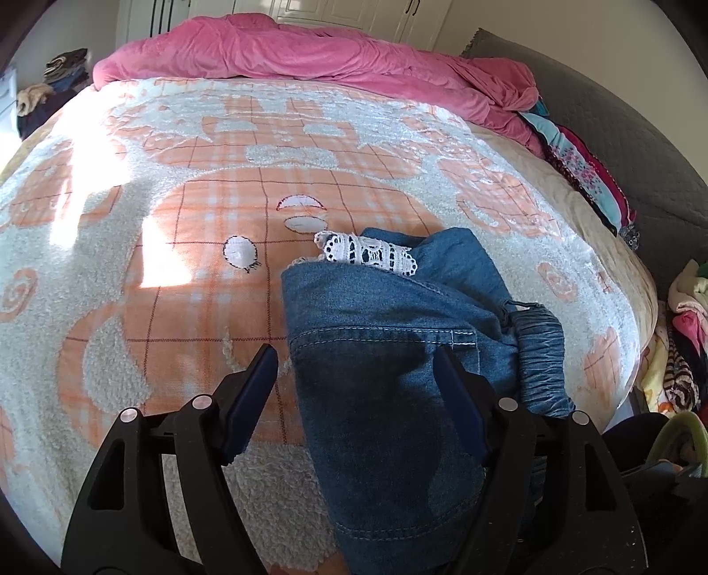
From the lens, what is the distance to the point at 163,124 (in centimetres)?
26.6

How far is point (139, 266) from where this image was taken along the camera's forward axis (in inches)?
5.78

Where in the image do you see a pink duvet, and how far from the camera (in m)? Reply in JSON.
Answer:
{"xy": [332, 58], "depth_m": 0.534}

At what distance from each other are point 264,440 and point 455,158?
0.469m

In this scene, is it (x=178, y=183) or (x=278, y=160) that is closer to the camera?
(x=178, y=183)

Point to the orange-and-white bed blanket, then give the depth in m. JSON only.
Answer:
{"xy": [177, 221], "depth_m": 0.180}

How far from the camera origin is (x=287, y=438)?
11.9cm

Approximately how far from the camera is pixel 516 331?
5.14 inches

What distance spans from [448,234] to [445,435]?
154 millimetres

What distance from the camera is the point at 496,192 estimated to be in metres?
0.374

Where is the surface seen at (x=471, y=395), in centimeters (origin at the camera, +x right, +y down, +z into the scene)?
(3.8, 3.6, 7.6)

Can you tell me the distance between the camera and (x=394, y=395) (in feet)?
0.351

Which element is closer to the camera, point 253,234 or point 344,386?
point 344,386

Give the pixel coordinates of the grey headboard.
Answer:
(642, 146)

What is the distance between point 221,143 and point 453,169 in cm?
32.9

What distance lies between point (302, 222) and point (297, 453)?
169 mm

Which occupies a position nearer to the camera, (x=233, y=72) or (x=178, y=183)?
(x=178, y=183)

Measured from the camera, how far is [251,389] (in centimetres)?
8.2

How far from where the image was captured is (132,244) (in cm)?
15.4

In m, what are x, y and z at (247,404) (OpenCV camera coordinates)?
(-0.035, 0.040, 0.077)
